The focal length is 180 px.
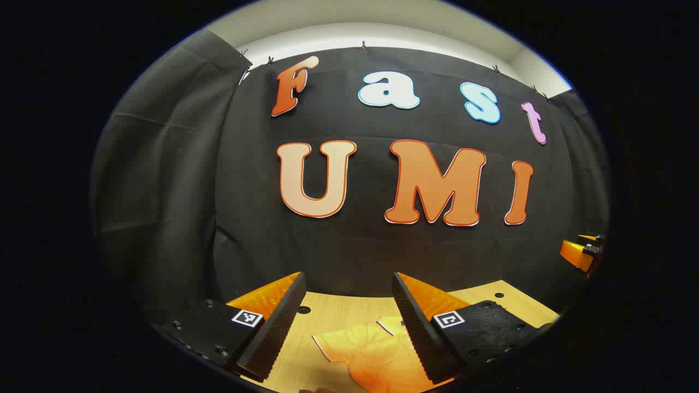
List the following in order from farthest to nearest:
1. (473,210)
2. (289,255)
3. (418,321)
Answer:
(289,255)
(473,210)
(418,321)

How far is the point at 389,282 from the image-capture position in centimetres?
62.6

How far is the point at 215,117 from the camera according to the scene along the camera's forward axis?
0.516 m

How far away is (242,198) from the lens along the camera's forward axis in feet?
2.010

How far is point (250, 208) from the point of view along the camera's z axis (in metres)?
0.632

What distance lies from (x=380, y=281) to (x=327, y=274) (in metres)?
0.219

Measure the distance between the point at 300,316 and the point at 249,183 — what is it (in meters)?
0.614

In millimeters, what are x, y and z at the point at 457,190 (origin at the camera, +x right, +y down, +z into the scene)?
(374, -40, 532)

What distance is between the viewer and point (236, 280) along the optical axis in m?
0.585

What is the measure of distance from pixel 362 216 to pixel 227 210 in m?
0.544

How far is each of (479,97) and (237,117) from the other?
104.2cm

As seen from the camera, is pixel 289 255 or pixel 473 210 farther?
pixel 289 255

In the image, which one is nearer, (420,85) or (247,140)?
(420,85)

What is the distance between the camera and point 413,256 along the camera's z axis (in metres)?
0.597

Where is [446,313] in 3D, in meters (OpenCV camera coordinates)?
(0.053, 0.070, 0.067)

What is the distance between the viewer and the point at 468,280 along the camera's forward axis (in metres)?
0.582

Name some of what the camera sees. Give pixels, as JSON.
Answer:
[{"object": "shirt", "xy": [377, 355]}, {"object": "counter", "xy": [519, 305]}]

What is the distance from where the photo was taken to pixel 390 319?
467mm
